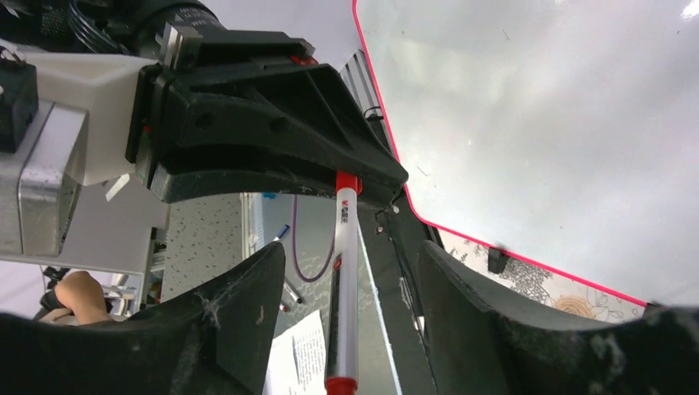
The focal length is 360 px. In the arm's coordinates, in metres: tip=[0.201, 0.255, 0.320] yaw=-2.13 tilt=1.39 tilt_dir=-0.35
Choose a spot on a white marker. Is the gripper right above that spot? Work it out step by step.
White marker: pixel (344, 272)
Going straight down, the gripper lands at: (350, 245)
Error right in the image ≈ 0.007 m
Error up in the image ≈ -0.015 m
Image right, in the arm's axes = (cos(yaw), sin(yaw)) = (cos(-2.13), sin(-2.13)) = (-0.531, -0.848)
Image up, in the arm's axes = (-sin(yaw), cos(yaw)) = (0.848, -0.531)
Move = error right · image right + error up · image up = 0.007 · (-0.531, -0.848) + (-0.015) · (0.848, -0.531) = (-0.016, 0.002) m
Target = tip + move = (0.201, 0.255) + (-0.016, 0.002) = (0.185, 0.257) m
Length of the move = √((-0.016)² + 0.002²) = 0.016 m
Lined up (within 0.02 m)? 0.016 < 0.02, so yes
